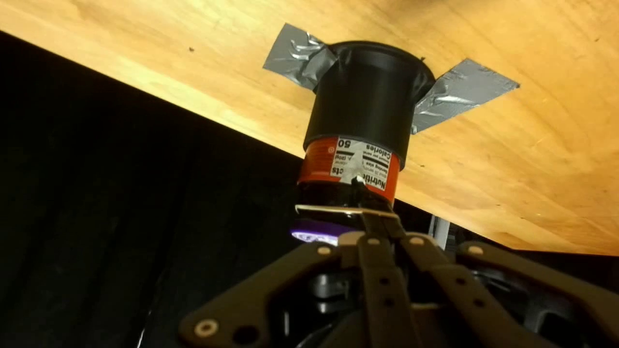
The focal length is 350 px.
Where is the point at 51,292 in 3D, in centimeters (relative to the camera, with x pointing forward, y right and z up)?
(59.1, -43.1, -19.4)

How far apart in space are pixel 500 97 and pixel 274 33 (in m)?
0.179

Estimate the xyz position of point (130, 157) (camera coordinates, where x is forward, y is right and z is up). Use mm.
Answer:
(679, -346, 35)

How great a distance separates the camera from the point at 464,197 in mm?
532

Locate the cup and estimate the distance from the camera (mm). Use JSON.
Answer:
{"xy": [364, 103], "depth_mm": 248}

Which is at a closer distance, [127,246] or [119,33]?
[119,33]

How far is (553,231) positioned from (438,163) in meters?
0.325

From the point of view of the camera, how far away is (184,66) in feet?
1.125

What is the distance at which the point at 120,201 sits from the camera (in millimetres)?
655

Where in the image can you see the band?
[324, 209]

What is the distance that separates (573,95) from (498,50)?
0.075m

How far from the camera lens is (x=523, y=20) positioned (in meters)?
0.199

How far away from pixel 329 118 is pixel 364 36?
6.0 cm

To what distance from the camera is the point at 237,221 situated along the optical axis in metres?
0.728

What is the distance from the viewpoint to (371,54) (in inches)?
9.77

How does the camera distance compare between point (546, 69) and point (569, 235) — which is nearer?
point (546, 69)

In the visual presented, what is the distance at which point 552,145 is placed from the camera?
0.326 m

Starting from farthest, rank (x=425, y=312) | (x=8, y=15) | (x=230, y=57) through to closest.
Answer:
1. (x=8, y=15)
2. (x=230, y=57)
3. (x=425, y=312)

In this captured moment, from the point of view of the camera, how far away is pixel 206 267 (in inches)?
26.93
